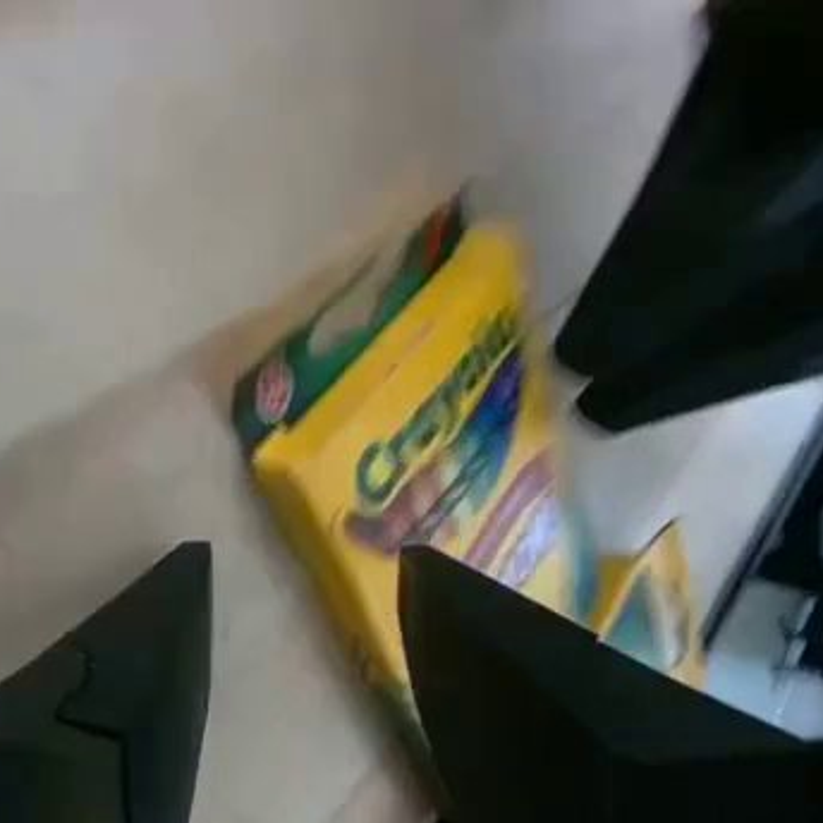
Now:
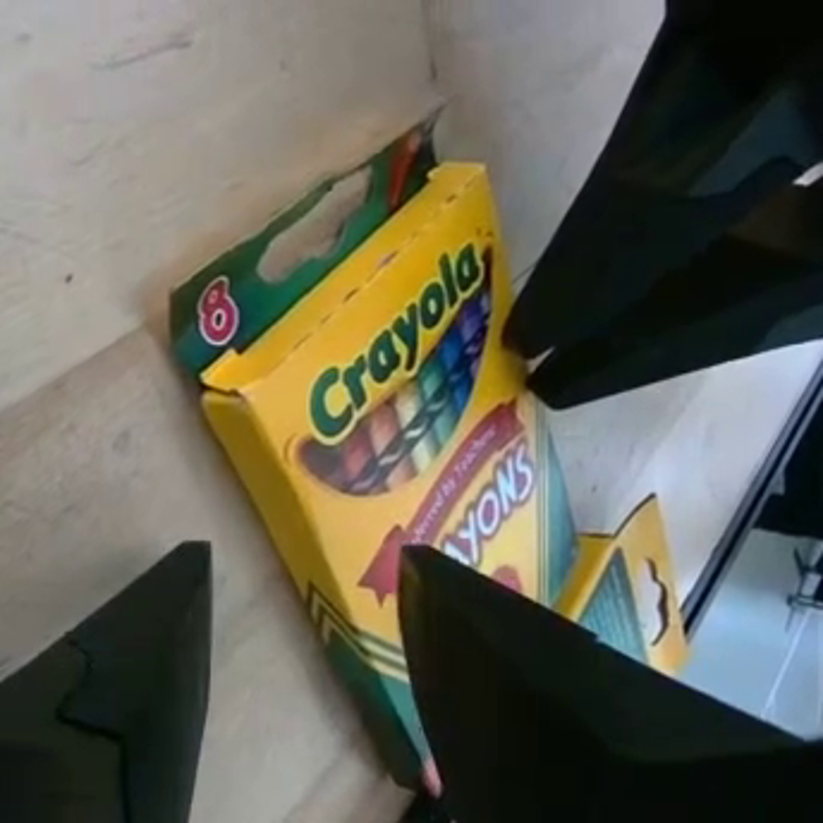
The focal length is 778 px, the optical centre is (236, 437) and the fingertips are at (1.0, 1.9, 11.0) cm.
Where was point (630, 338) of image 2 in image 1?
[679, 365]
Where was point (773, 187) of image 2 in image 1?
out of view
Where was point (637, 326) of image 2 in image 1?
[685, 355]
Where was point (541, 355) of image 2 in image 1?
[584, 383]
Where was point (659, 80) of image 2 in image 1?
[696, 118]
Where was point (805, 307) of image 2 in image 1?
out of view
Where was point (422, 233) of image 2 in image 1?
[456, 300]
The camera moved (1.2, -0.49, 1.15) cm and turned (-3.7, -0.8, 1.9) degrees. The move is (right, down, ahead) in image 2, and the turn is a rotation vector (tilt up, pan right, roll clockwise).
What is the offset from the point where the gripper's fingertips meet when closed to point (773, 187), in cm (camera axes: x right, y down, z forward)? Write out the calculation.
Match in image 1: out of view, so can't triangulate
Depth by eye ≈ 12.6 cm
Right of the camera = (x − centre x) × depth ÷ focal length = (773 − 236) × 12.6 ÷ 778 = 8.7 cm
Down from the camera = (y − centre y) × depth ÷ focal length = (187 − 437) × 12.6 ÷ 778 = -4.0 cm
From the fingertips = (right, down, depth) − fingertips = (8.7, -4.0, 12.6) − (1.0, 1.9, 11.0) = (7.7, -5.9, 1.6) cm
Is that point where the fingertips would close? no
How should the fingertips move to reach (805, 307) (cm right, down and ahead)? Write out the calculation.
Match in image 1: out of view, so can't triangulate
Depth by eye ≈ 13.8 cm
Right of the camera = (x − centre x) × depth ÷ focal length = (805 − 236) × 13.8 ÷ 778 = 10.1 cm
Down from the camera = (y − centre y) × depth ÷ focal length = (307 − 437) × 13.8 ÷ 778 = -2.3 cm
From the fingertips = (right, down, depth) − fingertips = (10.1, -2.3, 13.8) − (1.0, 1.9, 11.0) = (9.1, -4.2, 2.8) cm
Is that point where the fingertips would close? no
